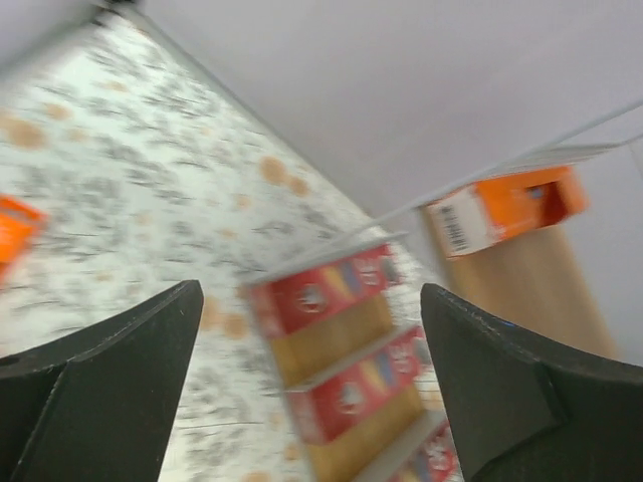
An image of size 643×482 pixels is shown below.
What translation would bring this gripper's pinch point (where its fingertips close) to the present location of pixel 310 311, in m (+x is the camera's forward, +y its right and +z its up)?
(0.254, -0.001, -0.051)

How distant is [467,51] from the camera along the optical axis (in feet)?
1.262

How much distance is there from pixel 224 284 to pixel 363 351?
0.569 ft

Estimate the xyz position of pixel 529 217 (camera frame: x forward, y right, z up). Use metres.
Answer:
(0.242, 0.134, 0.017)

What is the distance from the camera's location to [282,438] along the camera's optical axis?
40.3 centimetres

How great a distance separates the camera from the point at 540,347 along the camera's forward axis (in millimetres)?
85

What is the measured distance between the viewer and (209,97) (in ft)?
1.571

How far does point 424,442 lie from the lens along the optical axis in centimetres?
44.3

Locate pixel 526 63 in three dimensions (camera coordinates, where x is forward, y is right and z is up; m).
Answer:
(0.377, 0.206, 0.175)

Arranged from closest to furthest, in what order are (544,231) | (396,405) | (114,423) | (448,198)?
(114,423), (448,198), (544,231), (396,405)

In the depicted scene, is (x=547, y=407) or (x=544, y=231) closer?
(x=547, y=407)

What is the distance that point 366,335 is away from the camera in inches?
19.31

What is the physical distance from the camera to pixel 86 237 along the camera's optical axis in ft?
1.159

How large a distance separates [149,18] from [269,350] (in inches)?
16.53

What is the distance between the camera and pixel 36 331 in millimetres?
311

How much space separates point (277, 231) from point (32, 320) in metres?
0.257

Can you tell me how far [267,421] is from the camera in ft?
1.311

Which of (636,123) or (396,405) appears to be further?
(396,405)

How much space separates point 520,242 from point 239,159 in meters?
0.321

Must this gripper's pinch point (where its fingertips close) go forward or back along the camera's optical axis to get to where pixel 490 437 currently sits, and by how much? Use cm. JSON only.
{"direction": "back", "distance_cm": 5.7}

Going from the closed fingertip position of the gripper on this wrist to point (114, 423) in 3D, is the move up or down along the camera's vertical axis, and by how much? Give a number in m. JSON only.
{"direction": "down", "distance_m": 0.022}

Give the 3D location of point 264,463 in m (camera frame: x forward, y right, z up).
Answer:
(0.385, -0.048, -0.215)

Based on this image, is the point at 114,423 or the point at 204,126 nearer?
the point at 114,423

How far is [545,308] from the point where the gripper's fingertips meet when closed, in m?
0.223

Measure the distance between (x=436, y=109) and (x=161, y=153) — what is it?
30.8cm

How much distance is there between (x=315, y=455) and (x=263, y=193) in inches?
11.73

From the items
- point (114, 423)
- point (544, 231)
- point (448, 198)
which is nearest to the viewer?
point (114, 423)
